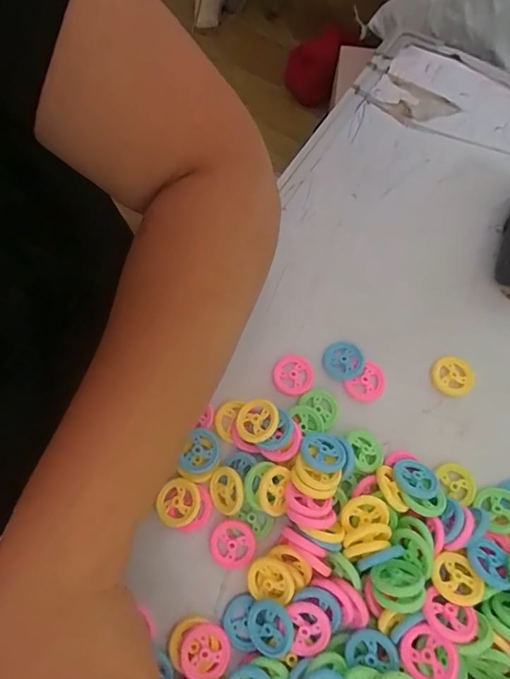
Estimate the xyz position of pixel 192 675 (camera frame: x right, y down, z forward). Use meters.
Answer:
(-0.036, 0.195, 0.249)

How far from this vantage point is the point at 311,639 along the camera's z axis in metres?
0.252

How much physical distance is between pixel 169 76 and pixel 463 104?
320mm

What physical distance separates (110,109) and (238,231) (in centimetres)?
8.8

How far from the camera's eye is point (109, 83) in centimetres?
21.5

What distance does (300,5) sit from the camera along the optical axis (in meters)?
1.146

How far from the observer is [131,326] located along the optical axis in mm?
248

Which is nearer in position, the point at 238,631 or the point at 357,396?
the point at 238,631

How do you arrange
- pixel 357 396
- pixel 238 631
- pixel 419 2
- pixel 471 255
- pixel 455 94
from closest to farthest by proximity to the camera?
pixel 238 631 < pixel 357 396 < pixel 471 255 < pixel 455 94 < pixel 419 2

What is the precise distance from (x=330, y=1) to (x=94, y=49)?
112.2 centimetres

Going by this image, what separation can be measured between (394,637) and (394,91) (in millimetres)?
443

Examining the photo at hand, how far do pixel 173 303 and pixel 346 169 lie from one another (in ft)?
0.728

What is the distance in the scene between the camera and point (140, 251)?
237 mm

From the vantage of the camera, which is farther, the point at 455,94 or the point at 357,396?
the point at 455,94

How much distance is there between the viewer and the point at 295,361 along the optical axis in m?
0.320

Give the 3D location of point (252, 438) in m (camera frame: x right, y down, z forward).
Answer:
(-0.002, 0.065, 0.283)

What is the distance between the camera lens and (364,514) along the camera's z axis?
0.868 ft

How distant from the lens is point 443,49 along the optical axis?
425 millimetres

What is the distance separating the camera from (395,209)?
0.377 metres

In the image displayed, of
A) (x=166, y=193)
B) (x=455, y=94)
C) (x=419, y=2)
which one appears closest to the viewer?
(x=166, y=193)

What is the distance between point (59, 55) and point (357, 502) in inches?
11.18

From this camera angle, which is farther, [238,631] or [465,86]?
[465,86]

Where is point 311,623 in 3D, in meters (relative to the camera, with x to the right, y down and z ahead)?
(0.033, 0.167, 0.253)
